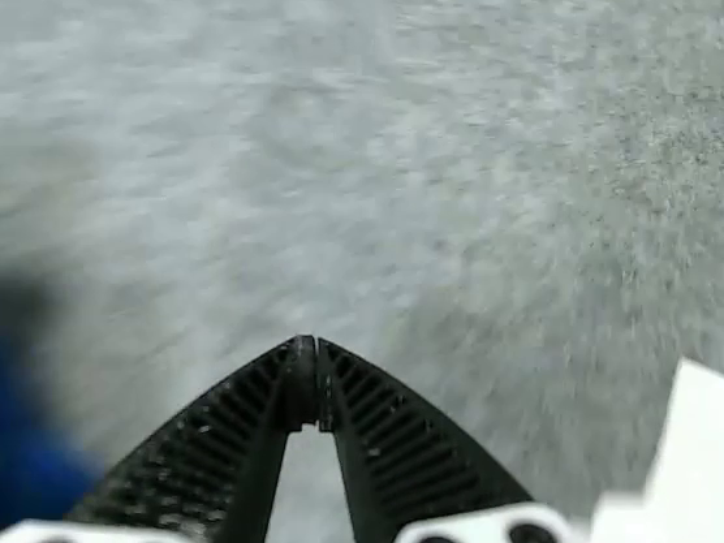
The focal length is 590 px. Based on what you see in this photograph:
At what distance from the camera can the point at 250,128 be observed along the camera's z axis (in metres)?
0.178

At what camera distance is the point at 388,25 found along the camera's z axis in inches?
7.11

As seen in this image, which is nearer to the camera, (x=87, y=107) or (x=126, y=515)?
(x=126, y=515)

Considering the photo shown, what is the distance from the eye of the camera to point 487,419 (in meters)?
0.146

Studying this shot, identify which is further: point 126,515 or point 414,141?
point 414,141

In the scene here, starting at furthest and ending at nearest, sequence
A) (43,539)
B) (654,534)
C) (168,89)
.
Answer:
(168,89) > (654,534) > (43,539)

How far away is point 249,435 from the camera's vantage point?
0.326 ft

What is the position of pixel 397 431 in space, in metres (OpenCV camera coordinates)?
(0.006, 0.027, 0.100)

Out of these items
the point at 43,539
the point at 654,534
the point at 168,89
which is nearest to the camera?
the point at 43,539

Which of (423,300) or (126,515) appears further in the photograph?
(423,300)

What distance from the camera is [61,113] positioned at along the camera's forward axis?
7.47 inches

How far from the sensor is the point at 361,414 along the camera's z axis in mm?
106

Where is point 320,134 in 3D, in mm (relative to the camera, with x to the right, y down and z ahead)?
(-12, -41, 174)

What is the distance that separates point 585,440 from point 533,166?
71 millimetres

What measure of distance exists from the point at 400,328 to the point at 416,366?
10 mm

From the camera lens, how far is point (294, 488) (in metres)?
0.146

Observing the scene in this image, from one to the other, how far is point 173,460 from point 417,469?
3.7 centimetres

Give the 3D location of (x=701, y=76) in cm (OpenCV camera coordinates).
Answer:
(9.1, -5.2, 16.2)

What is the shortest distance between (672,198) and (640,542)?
8.3 centimetres

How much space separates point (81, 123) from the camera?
18.8 cm

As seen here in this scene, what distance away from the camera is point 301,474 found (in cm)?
14.6

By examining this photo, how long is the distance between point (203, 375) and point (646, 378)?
0.111 m

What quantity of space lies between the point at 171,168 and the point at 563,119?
0.115m
